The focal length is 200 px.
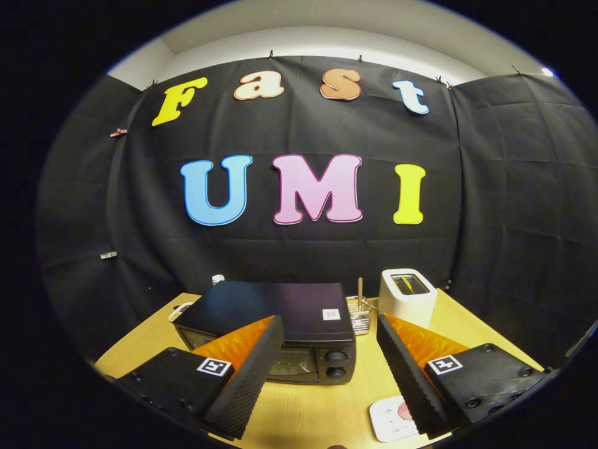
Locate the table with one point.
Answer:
(308, 411)

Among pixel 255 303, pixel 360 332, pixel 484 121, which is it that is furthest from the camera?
pixel 484 121

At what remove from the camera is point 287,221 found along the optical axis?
2.743ft

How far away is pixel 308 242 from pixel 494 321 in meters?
1.059

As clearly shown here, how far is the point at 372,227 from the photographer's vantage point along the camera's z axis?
82.8 centimetres

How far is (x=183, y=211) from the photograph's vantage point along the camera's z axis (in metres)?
0.841

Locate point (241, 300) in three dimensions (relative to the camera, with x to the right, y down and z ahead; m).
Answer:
(-0.127, 0.179, 0.393)

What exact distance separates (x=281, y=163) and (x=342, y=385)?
34.17 inches

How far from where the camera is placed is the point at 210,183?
2.725 ft

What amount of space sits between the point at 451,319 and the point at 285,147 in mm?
959

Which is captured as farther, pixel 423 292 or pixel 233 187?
pixel 233 187

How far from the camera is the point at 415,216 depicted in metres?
0.824

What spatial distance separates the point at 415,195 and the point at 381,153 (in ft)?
0.891

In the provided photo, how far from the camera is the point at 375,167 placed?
813 millimetres

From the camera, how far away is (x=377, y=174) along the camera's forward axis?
81.6cm

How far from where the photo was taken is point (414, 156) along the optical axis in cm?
80.7

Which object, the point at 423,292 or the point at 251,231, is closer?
the point at 423,292

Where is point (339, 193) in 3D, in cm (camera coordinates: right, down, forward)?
(16.3, -15.0, 82.3)
